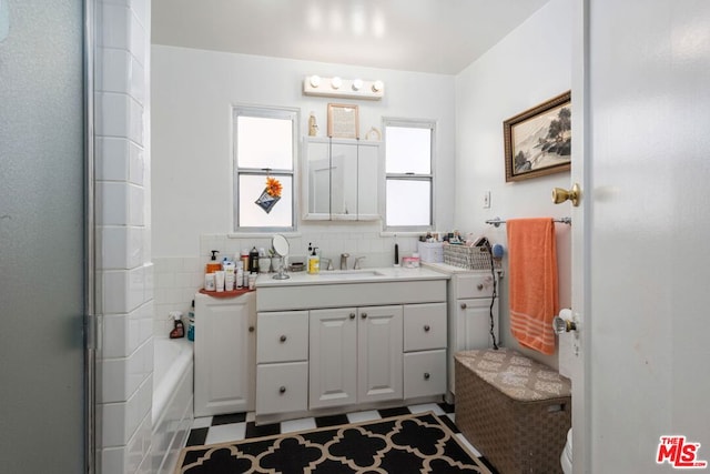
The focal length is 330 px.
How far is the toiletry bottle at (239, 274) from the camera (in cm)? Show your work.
Edge pixels: (239, 260), (239, 288)
Real size ≈ 19.0 cm
Size in the image = 288 - 260 = 28 px
Distance = focal length × real size / size in the image = 330 × 19.0 / 28 = 223.9 cm
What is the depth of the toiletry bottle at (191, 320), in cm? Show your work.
Edge pixels: (192, 299), (191, 341)
Real size ≈ 29.1 cm
Size in the image = √((192 - 191)² + (341 - 299)²) = 42 px
Distance = focal length × real size / size in the image = 330 × 29.1 / 42 = 228.6 cm
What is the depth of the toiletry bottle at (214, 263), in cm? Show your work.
Edge pixels: (213, 249), (213, 273)
Real size ≈ 16.4 cm
Size in the image = 273 - 249 = 24 px
Distance = focal length × real size / size in the image = 330 × 16.4 / 24 = 225.5 cm
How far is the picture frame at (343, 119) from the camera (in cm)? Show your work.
Edge pixels: (343, 104), (343, 138)
Real size ≈ 27.5 cm
Size in the image = 138 - 104 = 34 px
Distance = focal length × real size / size in the image = 330 × 27.5 / 34 = 266.9 cm
